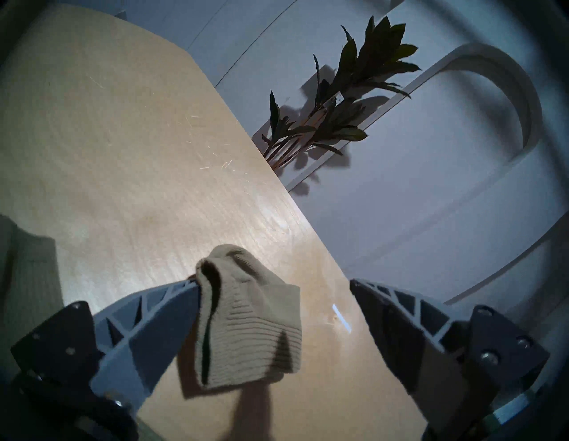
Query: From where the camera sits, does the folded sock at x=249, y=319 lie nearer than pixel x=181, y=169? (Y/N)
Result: Y
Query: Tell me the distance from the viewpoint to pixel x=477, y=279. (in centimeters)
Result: 118.4 cm
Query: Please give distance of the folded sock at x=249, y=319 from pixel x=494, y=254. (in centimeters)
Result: 168.8 cm
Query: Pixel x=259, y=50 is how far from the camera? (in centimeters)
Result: 174.3 cm
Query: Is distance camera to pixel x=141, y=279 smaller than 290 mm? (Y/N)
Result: Y
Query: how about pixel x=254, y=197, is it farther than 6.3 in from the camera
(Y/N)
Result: Y
